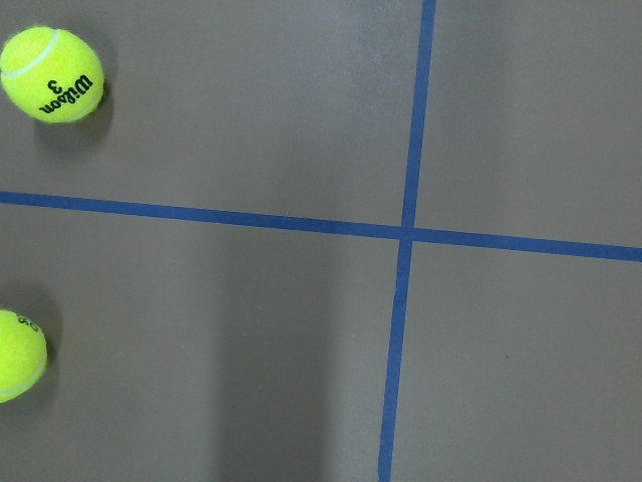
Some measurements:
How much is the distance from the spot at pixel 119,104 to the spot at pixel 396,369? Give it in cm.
30.7 cm
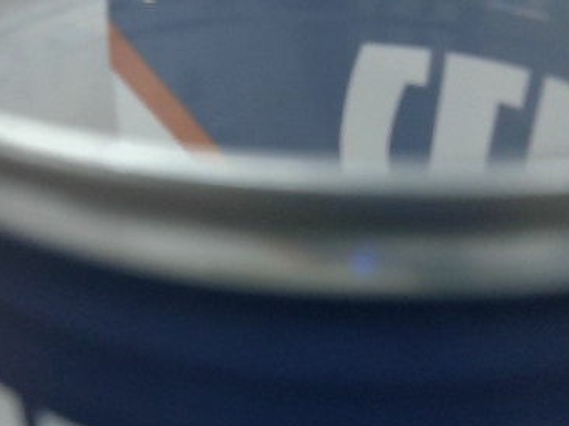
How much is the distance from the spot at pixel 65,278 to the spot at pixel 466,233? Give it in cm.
6.2 cm
